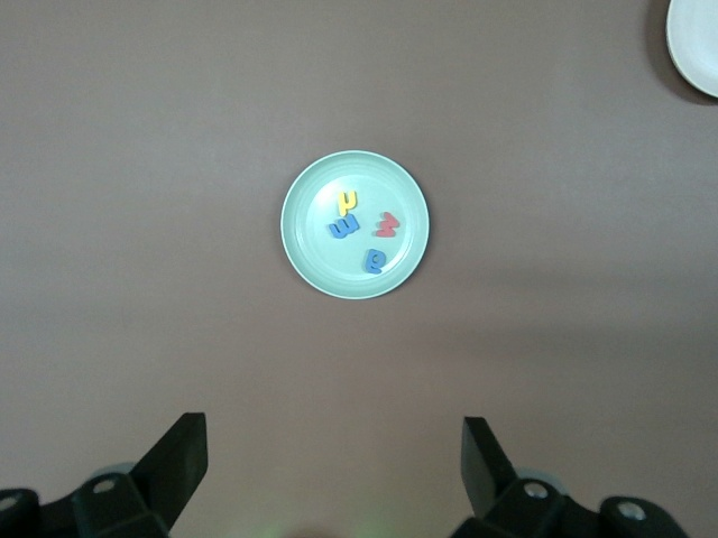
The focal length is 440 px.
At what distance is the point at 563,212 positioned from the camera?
0.59 metres

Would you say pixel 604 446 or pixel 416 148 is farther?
pixel 604 446

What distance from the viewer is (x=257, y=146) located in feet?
1.97

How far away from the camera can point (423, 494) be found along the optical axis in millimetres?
670

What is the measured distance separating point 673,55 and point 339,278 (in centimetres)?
51.2

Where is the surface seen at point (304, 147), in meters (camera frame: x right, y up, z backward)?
(-0.080, 0.174, -0.597)

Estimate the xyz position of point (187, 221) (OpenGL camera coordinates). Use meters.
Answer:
(-0.250, 0.075, -0.620)

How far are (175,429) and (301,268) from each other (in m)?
0.47

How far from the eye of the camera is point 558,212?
59.4 cm

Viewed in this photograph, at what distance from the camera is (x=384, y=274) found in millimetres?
608

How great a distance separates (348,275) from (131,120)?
37.2cm

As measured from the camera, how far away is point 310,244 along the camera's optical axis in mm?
610

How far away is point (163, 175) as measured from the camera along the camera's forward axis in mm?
612

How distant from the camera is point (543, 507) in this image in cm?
9.9

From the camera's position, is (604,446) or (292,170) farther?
(604,446)

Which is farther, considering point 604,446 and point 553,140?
point 604,446

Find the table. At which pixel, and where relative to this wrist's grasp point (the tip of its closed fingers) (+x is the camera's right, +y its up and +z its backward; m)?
(336, 464), offset (-0.031, -0.232, -0.504)

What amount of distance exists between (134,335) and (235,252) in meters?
0.20
